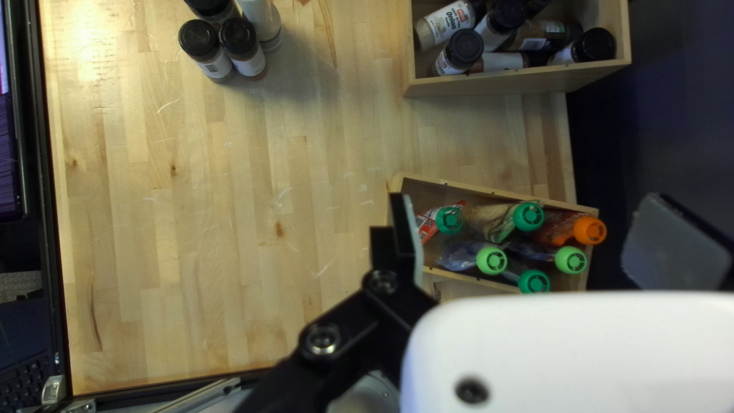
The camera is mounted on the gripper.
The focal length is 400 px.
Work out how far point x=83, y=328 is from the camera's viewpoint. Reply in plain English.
22.2 inches, roughly.

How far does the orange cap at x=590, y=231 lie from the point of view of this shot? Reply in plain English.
Looks like 17.8 inches.

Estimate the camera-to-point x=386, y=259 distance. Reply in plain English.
The depth is 5.3 inches.

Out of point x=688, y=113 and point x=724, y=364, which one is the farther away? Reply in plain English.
I think point x=688, y=113.

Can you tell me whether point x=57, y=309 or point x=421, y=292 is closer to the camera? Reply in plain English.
The closer one is point x=421, y=292.

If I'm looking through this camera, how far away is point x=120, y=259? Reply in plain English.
Approximately 22.4 inches.

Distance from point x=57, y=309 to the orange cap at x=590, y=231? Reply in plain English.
Roughly 27.6 inches.

